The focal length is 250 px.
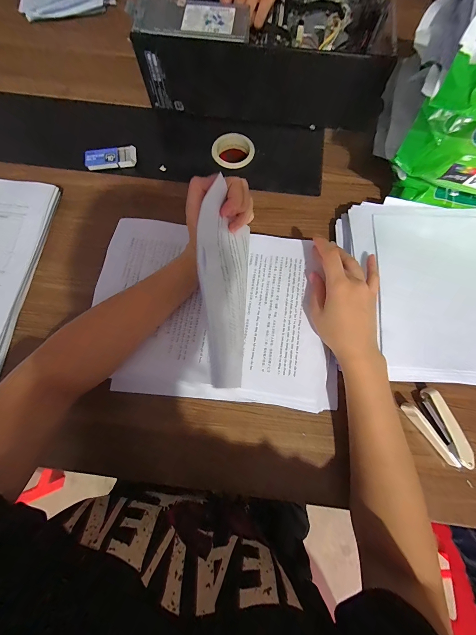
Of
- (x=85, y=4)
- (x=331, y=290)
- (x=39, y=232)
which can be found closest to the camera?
(x=331, y=290)

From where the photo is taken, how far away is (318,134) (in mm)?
429

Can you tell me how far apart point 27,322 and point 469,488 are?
60.9cm

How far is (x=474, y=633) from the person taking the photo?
1.747 ft

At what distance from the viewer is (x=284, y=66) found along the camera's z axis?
0.38m

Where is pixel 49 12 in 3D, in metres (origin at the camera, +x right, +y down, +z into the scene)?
(-0.358, -0.580, 0.480)

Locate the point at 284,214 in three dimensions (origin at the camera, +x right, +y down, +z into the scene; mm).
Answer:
(72, -160, 392)

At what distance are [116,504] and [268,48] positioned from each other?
24.09 inches

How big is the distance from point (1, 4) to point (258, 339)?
1251mm

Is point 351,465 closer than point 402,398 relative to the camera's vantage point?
Yes

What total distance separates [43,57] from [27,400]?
2.293ft

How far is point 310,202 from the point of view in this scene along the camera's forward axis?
40.0 centimetres

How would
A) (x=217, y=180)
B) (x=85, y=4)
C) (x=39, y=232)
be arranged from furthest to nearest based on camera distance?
(x=85, y=4) → (x=39, y=232) → (x=217, y=180)

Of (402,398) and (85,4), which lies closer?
(402,398)

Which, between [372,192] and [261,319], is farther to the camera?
[372,192]

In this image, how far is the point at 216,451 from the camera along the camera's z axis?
1.035 feet

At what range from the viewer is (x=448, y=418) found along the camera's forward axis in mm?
304

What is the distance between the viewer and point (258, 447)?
316 mm

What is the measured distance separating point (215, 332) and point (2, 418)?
19.6cm

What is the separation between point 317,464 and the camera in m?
0.31

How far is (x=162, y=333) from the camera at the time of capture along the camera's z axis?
319 millimetres

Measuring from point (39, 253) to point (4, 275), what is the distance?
0.05 m

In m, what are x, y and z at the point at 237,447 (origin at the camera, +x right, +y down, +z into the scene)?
(-0.001, 0.163, 0.316)
